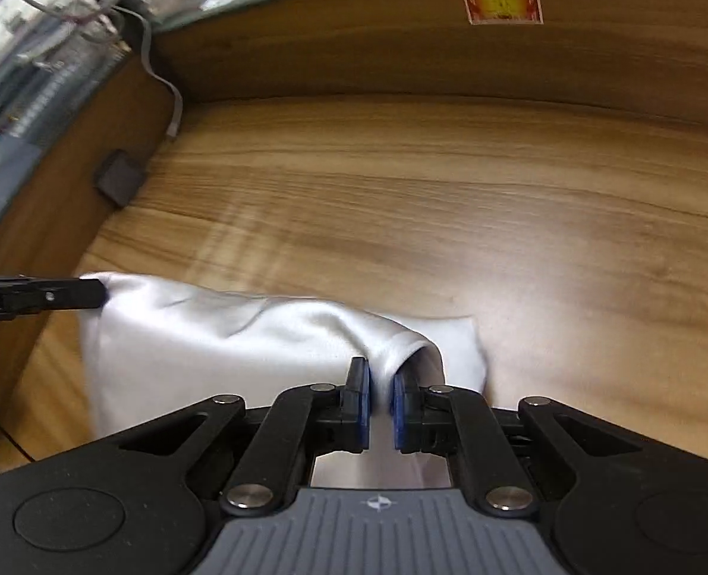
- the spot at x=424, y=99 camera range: 0.38 meters
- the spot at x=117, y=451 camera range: 0.06 meters
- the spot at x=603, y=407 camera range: 0.20 meters
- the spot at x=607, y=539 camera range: 0.04 meters
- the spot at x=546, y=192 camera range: 0.28 meters
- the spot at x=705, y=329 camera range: 0.19 meters
